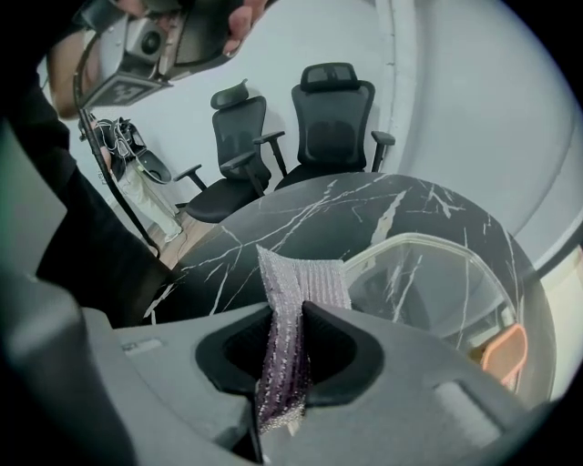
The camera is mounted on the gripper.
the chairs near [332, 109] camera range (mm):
664
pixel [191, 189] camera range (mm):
1545
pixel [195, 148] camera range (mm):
1112
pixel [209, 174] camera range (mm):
1310
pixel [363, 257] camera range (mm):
155
